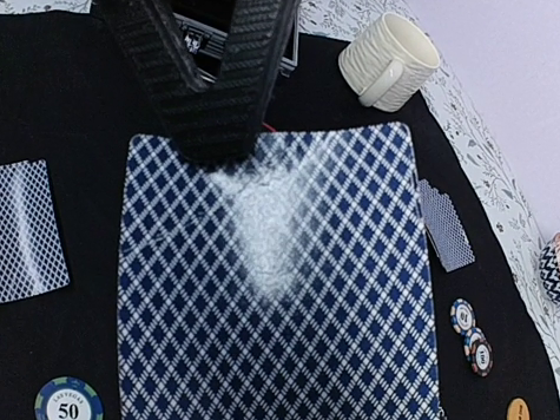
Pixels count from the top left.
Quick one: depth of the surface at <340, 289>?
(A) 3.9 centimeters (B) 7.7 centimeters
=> B
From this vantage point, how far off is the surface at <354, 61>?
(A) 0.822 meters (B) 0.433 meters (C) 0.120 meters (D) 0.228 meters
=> B
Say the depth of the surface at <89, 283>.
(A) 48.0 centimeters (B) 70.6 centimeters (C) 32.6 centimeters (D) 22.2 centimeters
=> D
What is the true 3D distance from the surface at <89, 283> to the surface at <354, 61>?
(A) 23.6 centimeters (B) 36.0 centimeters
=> B
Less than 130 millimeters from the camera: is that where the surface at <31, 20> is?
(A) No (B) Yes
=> A
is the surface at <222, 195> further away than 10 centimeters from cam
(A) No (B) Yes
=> A
